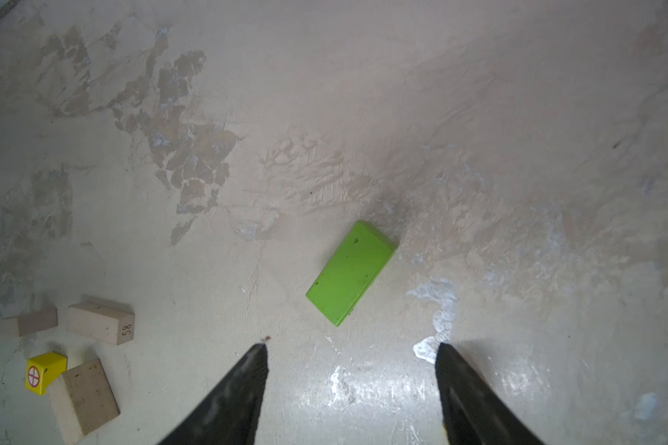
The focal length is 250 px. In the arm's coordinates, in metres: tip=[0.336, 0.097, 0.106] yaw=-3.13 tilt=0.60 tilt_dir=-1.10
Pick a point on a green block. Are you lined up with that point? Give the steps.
Green block: pixel (351, 273)
Spot straight below the gripper: (387, 301)
Offset right in the picture ~ -0.019 m
Offset up in the picture ~ 0.022 m
Picture right, in the arm's axes = (cos(yaw), sin(yaw)) = (cos(-3.13), sin(-3.13)) = (-1.000, -0.012)
Picture up, in the arm's axes = (-sin(yaw), cos(yaw)) = (0.012, -1.000)
Move = offset right * picture right + offset up * picture up = -0.019 * (-1.000, -0.012) + 0.022 * (0.012, -1.000) = (0.019, -0.022) m
New position = tip + move = (0.336, 0.097) + (0.019, -0.022) = (0.355, 0.075) m
Length of the move = sqrt(0.019**2 + (-0.022)**2) = 0.029 m
Lined up (within 0.02 m)? 0.029 >= 0.02, so no
